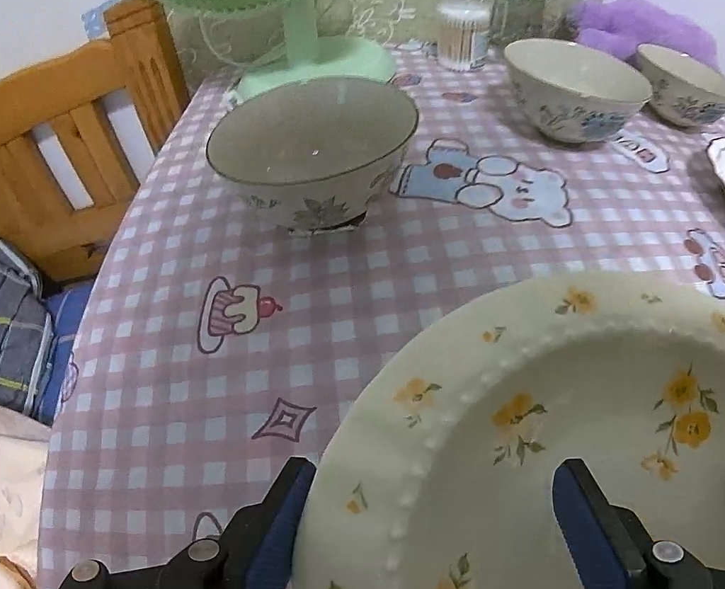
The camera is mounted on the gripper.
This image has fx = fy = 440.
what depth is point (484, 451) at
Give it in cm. I'd estimate 11.3 cm.
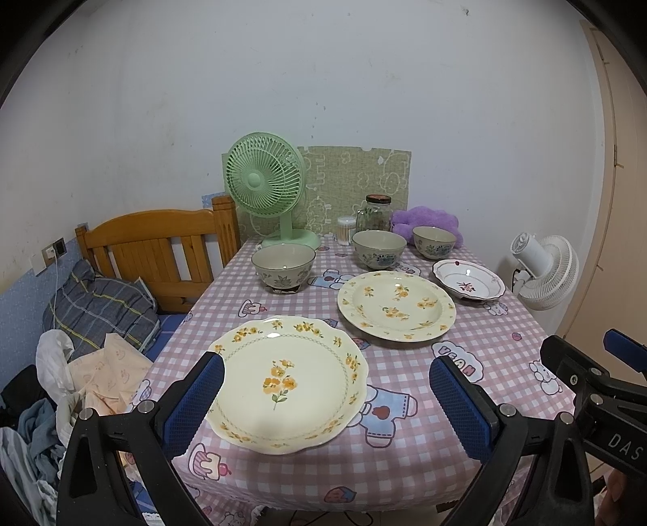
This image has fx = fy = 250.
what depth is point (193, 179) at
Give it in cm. I'd estimate 70.5 cm.
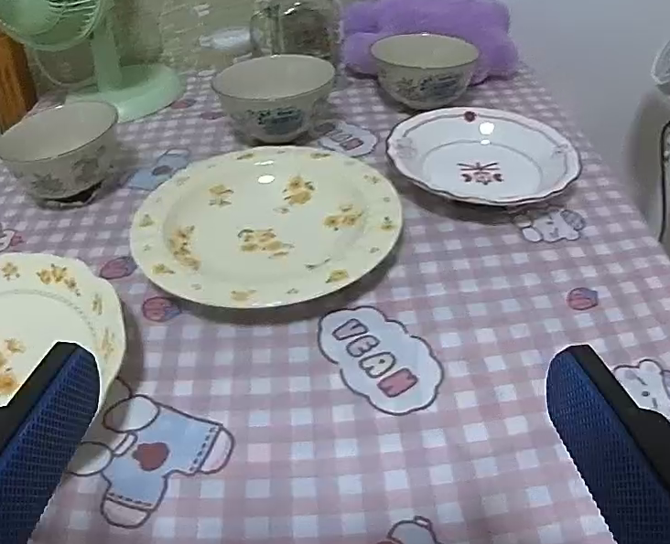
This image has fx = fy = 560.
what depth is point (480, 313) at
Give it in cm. I'd estimate 37.5 cm.
